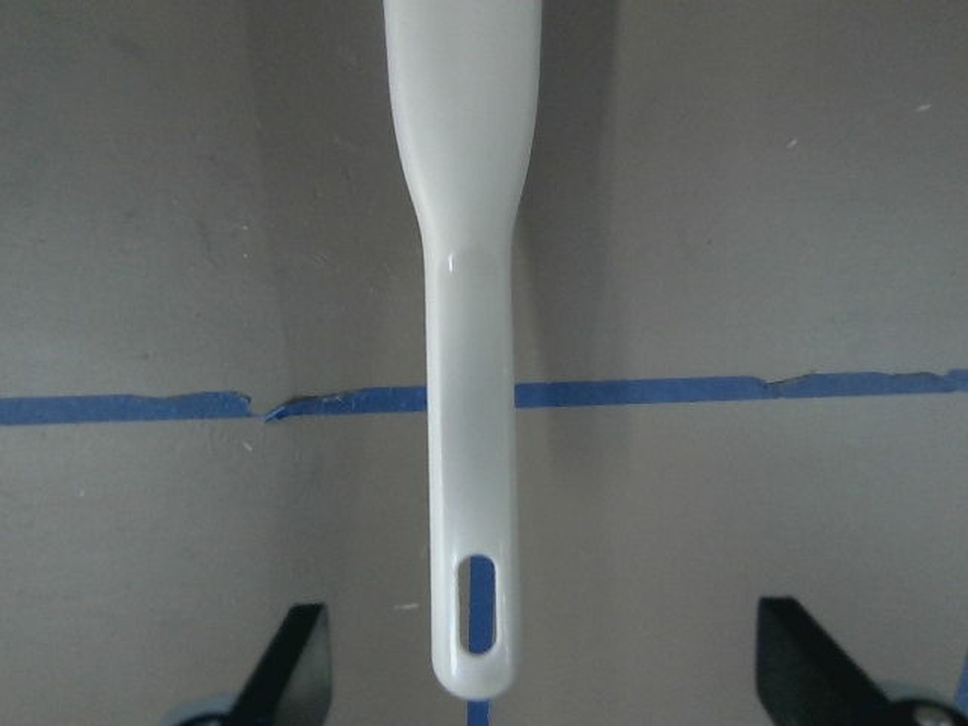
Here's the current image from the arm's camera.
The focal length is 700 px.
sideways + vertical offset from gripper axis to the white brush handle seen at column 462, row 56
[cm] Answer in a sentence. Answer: In gripper coordinates, pointing the fingers straight at the white brush handle seen at column 462, row 56 calls for a shift of 1.8 cm to the left and 13.1 cm up.
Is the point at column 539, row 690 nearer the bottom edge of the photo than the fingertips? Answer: Yes.
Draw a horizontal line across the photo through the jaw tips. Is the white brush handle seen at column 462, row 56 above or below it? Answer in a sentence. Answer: The white brush handle seen at column 462, row 56 appears above the jaw tips in the photo.
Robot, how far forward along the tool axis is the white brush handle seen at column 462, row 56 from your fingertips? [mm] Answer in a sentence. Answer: To be level with the white brush handle seen at column 462, row 56, the gripper must still advance 25 mm.
